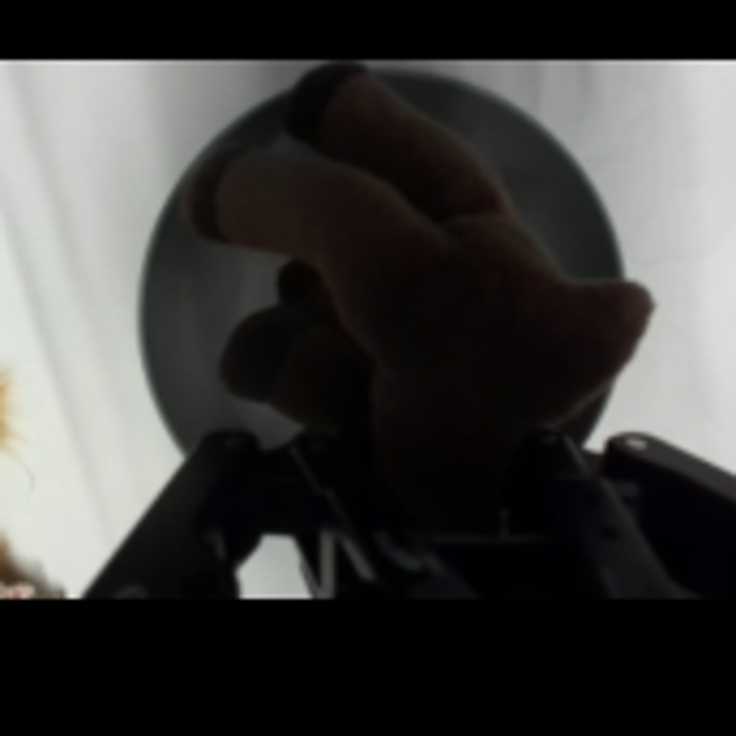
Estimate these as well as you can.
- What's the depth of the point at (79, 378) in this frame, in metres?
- 0.242 m
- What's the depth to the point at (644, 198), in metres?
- 0.250 m
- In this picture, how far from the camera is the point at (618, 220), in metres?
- 0.251 m
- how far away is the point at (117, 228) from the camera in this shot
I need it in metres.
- 0.228 m
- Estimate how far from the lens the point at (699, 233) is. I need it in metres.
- 0.256 m
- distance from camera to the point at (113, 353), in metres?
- 0.241 m
